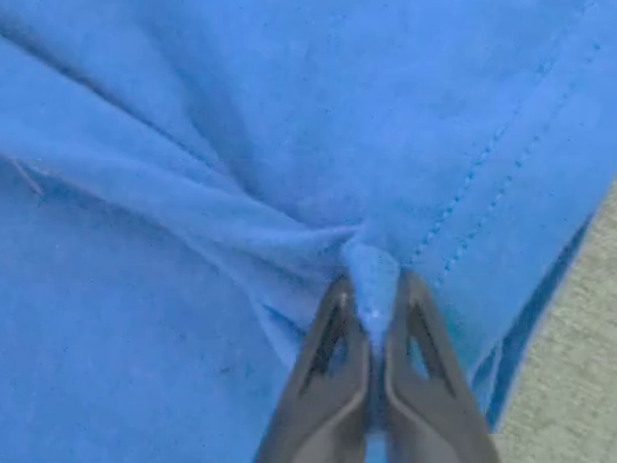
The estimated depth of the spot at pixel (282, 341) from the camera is 11.7 centimetres.
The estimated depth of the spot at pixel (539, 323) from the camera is 11.8 centimetres.
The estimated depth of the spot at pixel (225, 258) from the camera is 11.8 centimetres.
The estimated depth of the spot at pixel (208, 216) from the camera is 11.7 centimetres.
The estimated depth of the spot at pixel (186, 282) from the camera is 12.2 centimetres.
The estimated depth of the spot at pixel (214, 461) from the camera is 11.8 centimetres.
